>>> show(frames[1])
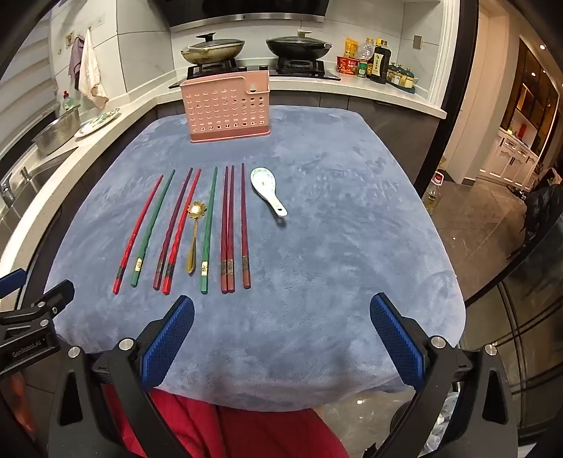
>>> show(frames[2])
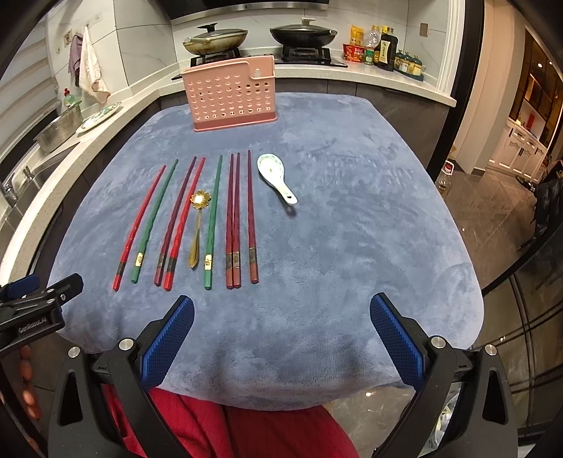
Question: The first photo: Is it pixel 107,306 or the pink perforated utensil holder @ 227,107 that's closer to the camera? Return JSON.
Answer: {"estimate": "pixel 107,306"}

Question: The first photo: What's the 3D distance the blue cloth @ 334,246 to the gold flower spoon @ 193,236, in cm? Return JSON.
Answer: {"estimate_cm": 18.7}

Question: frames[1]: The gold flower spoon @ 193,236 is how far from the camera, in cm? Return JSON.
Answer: {"estimate_cm": 27.8}

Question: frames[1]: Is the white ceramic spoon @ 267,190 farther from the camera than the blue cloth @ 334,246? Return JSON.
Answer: {"estimate": true}

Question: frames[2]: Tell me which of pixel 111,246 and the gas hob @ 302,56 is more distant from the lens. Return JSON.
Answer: {"estimate": "gas hob @ 302,56"}

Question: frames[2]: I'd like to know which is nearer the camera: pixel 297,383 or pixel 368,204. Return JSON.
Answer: {"estimate": "pixel 297,383"}

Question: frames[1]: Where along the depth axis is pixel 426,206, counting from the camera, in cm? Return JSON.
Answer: {"estimate_cm": 134.2}

